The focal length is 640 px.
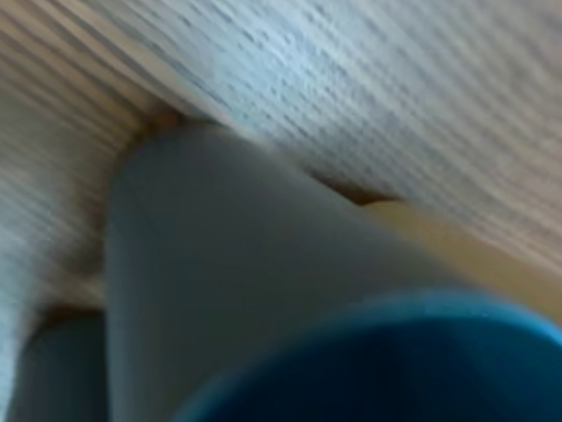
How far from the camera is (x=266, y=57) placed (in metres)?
0.249

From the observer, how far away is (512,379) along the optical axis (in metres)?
0.135

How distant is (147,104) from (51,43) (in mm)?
42

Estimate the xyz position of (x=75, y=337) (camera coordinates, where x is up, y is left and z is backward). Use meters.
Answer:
(-0.051, 0.083, -0.246)

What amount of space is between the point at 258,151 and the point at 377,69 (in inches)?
2.43

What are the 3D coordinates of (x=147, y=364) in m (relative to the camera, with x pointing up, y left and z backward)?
(-0.028, 0.024, -0.111)

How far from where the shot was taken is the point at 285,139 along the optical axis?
26.3cm

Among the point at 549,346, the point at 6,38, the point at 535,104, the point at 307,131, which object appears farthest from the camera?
the point at 535,104

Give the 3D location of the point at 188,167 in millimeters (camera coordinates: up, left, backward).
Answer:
(14, 31, -205)

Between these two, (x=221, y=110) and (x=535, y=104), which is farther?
(x=535, y=104)

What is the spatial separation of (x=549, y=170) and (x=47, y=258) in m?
0.226

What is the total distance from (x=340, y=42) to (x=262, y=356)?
0.620 feet

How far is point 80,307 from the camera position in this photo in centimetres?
25.9

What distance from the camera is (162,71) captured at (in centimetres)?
23.8

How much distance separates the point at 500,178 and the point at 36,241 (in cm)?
20.5

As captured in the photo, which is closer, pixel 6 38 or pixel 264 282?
pixel 264 282

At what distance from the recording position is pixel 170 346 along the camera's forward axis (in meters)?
0.109

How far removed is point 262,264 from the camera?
121 millimetres

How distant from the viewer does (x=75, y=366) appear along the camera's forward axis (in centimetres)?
22.5

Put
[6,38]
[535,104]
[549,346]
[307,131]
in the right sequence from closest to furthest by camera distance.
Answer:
[549,346]
[6,38]
[307,131]
[535,104]

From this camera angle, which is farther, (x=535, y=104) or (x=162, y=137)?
(x=535, y=104)

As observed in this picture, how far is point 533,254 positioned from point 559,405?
0.211 metres

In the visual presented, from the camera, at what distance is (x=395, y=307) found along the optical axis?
0.096 meters
